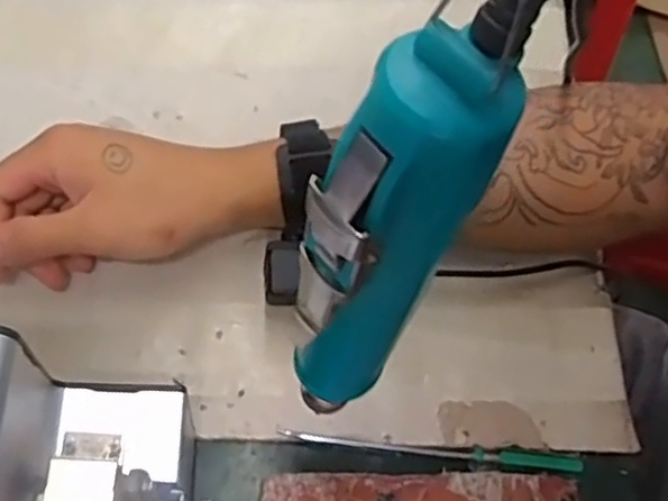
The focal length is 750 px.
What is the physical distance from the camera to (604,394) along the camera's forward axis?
410 mm

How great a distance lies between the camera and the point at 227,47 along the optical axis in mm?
493

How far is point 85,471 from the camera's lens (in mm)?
272

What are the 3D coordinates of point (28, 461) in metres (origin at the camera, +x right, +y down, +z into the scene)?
(-0.120, 0.083, 0.284)

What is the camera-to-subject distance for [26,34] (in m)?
0.481

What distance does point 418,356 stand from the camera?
0.410 m

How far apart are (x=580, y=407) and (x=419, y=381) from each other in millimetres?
85

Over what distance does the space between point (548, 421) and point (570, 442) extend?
0.015m

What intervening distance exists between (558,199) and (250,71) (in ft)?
0.689

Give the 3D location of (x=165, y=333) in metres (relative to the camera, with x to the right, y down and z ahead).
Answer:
(-0.092, 0.045, 0.401)

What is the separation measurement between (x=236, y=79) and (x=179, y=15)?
65 mm

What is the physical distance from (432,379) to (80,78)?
0.939 feet

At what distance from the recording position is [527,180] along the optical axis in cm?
39.1

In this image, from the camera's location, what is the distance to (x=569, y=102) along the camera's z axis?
1.304ft

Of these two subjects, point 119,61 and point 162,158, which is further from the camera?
point 119,61

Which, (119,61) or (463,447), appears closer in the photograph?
(463,447)

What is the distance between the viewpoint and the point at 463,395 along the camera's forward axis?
0.402 m

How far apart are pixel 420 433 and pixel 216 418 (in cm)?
10.7

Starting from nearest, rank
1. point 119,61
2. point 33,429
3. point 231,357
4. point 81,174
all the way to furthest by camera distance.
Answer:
point 33,429 < point 81,174 < point 231,357 < point 119,61

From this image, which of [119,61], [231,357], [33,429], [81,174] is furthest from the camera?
[119,61]

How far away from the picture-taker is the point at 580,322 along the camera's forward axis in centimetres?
42.7

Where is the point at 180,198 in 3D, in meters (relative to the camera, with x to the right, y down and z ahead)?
(-0.077, -0.026, 0.372)
